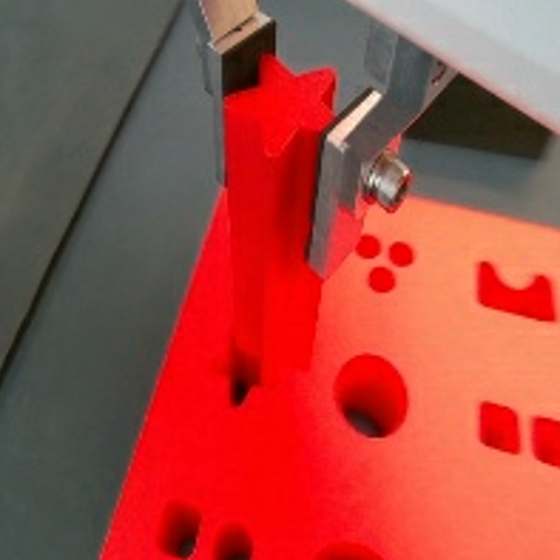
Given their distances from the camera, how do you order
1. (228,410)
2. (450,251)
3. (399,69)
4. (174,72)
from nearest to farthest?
(399,69) → (228,410) → (450,251) → (174,72)

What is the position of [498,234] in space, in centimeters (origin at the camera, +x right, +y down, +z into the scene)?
(13.4, -2.1, 27.9)

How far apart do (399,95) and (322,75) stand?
29 millimetres

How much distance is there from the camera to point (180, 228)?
34.2cm

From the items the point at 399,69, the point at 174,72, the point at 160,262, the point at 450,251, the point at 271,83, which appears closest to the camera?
the point at 399,69

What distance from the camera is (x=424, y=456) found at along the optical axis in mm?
213

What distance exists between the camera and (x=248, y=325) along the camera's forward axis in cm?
16.4

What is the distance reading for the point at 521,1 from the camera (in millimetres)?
66

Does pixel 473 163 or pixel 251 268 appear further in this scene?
pixel 473 163

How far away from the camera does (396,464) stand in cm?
21.1

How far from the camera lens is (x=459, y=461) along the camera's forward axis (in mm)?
212

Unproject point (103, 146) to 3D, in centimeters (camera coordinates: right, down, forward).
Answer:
(-15.2, -8.6, 37.7)

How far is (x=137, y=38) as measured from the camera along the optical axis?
0.43m

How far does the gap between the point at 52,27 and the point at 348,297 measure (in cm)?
29.7

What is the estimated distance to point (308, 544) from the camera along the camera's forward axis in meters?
0.19

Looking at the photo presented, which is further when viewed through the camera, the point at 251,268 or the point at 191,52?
the point at 191,52

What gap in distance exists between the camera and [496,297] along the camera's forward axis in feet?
0.88

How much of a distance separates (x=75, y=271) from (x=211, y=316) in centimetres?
13.8

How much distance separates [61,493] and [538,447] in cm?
25.9

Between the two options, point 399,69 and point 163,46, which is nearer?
point 399,69

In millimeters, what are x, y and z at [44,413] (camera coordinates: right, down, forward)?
(-149, 63, 271)

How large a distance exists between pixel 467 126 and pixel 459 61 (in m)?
0.34

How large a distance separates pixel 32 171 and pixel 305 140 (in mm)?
280
